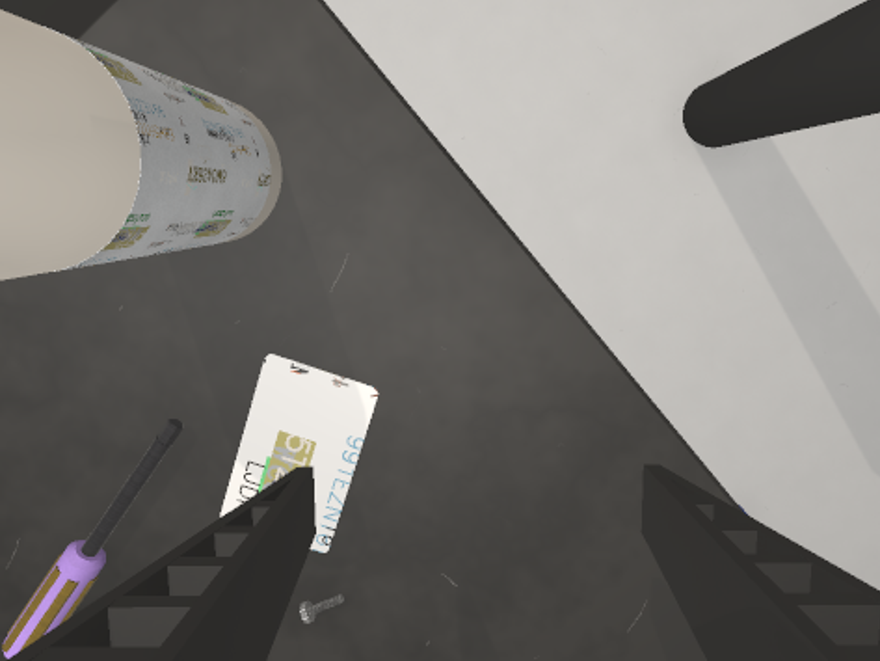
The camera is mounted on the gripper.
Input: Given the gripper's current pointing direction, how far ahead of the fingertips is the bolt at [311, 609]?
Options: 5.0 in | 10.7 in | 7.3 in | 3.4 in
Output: 5.0 in
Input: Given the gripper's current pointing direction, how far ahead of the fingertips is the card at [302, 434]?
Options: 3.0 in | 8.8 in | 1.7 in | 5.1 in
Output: 5.1 in
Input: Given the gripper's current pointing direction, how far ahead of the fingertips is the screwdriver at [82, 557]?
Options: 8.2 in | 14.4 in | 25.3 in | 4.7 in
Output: 4.7 in
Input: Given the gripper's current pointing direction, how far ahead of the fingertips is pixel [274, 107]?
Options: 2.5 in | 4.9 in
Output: 4.9 in
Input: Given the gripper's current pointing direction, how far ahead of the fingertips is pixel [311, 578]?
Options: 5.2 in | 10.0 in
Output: 5.2 in
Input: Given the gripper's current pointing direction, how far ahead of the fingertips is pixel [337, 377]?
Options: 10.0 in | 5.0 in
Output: 5.0 in
